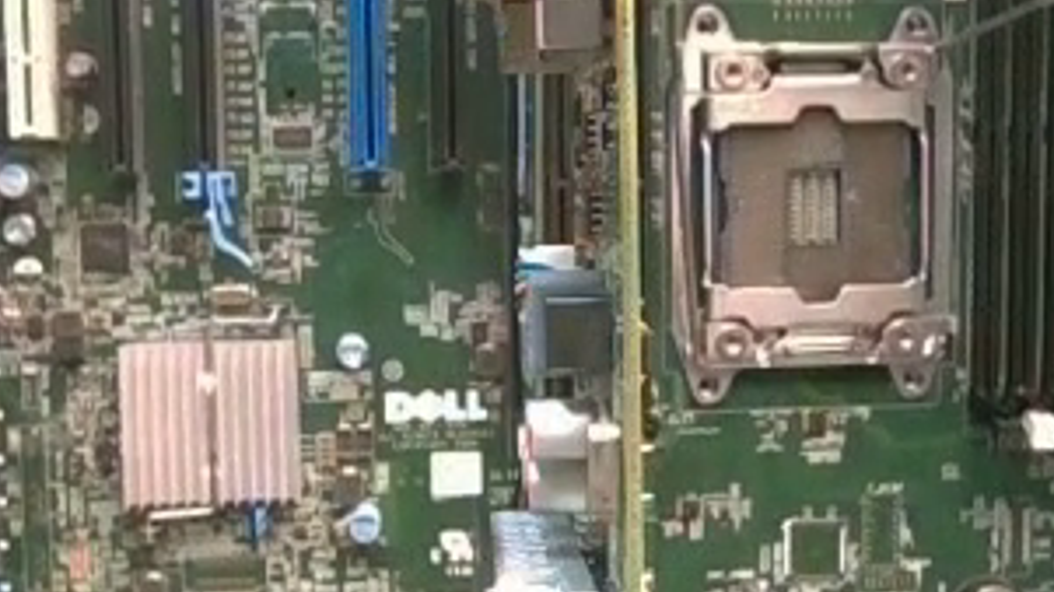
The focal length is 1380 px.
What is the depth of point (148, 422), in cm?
34.8
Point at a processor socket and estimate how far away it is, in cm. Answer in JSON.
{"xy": [814, 204], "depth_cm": 36.0}
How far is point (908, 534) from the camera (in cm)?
37.4
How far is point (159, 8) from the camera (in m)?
0.343
